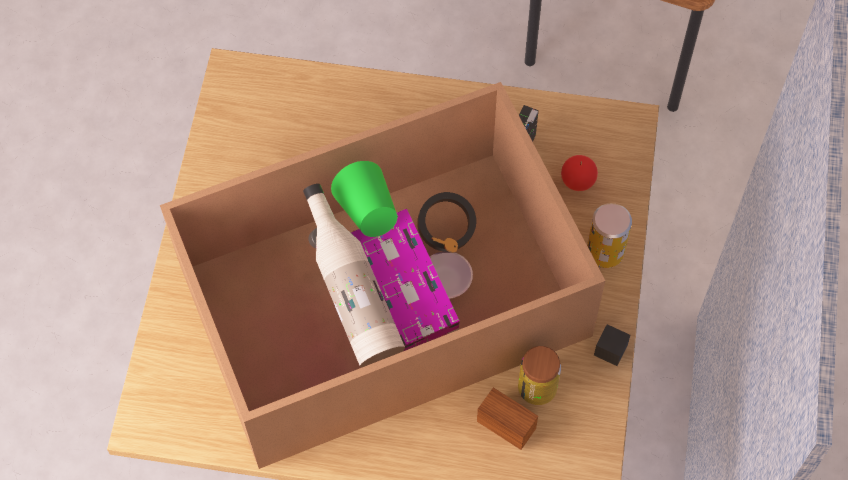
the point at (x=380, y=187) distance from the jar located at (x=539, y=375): 0.39 m.
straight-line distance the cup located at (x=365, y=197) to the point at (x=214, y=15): 1.68 m.
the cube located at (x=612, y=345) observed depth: 2.54 m.
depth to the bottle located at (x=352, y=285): 2.39 m.
